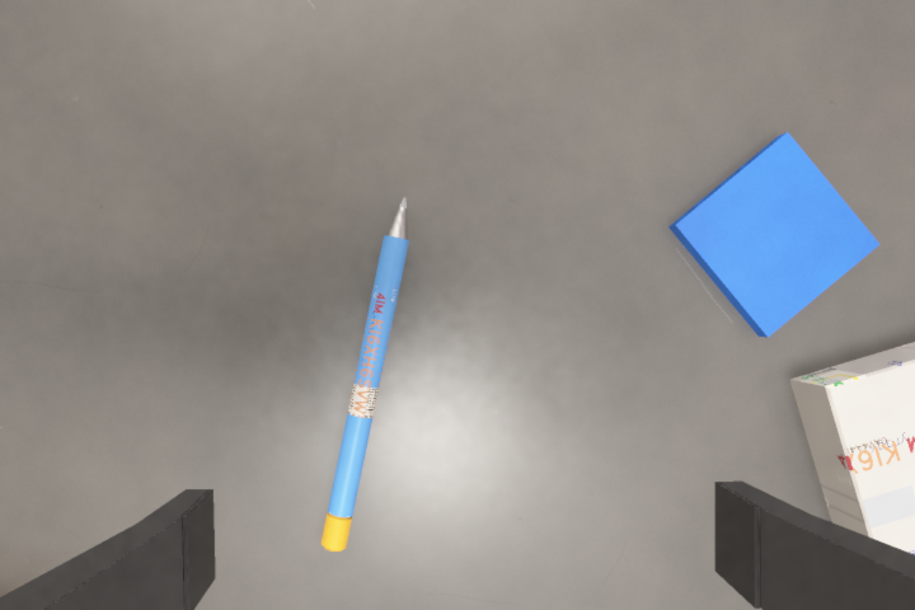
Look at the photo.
how far r the fingers from the tile at pixel column 774, row 235
In centimetres, please. No need to be exact. Reply in plain English. Answer: It's 16 centimetres.
Which direction and how far sideways to align the fingertips with the pen? In centimetres, please. No need to be exact. Reply in plain English. Answer: Around 3 centimetres to the left.
Okay so which is closer to the fingers, the spot at column 399, row 320 or the spot at column 664, row 256? Reply in plain English. Answer: The spot at column 399, row 320 is the nearer one.
the depth at the pen? In centimetres, please. No need to be exact. Reply in plain English. Answer: 22 centimetres, roughly.
To line the hand up with the spot at column 667, row 310, how far left or right, and how far up or down? In centimetres, please. No need to be exact. Reply in plain English. Answer: 8 centimetres to the right and 4 centimetres up, then it's aligned.
Along the gripper's pointing direction, how far is the fingertip plane from the spot at column 667, row 310? In centimetres, please. No need to be exact. Reply in plain English. Answer: Something like 10 centimetres.
